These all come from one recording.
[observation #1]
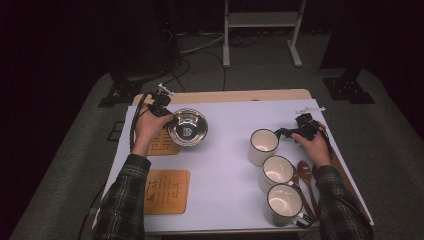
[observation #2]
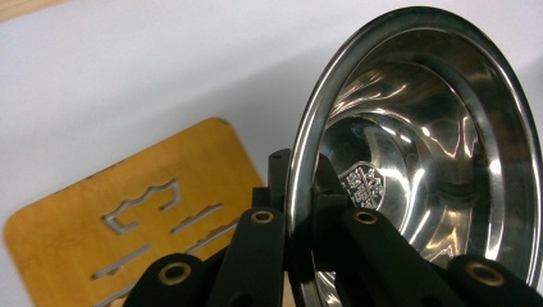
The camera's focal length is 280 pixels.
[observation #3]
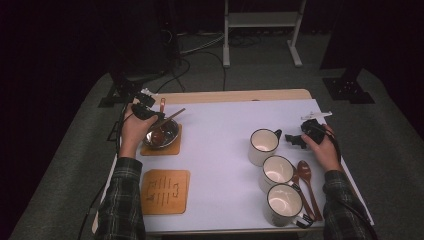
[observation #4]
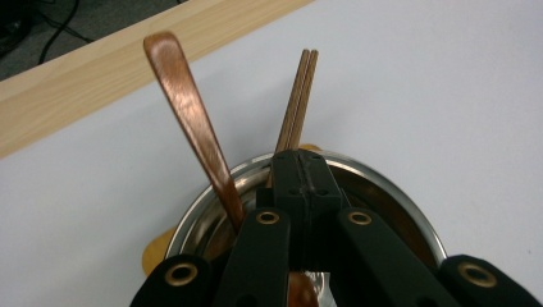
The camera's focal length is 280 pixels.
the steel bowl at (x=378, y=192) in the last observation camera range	136 mm.
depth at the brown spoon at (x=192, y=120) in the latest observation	133 mm.
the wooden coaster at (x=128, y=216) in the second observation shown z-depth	164 mm.
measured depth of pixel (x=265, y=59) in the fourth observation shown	239 mm.
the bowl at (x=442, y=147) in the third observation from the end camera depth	152 mm.
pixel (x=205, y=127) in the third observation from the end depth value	182 mm.
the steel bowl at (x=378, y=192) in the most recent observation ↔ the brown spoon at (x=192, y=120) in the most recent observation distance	96 mm.
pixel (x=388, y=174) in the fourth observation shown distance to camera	200 mm.
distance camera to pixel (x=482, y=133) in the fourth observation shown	214 mm.
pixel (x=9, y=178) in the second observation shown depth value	160 mm.
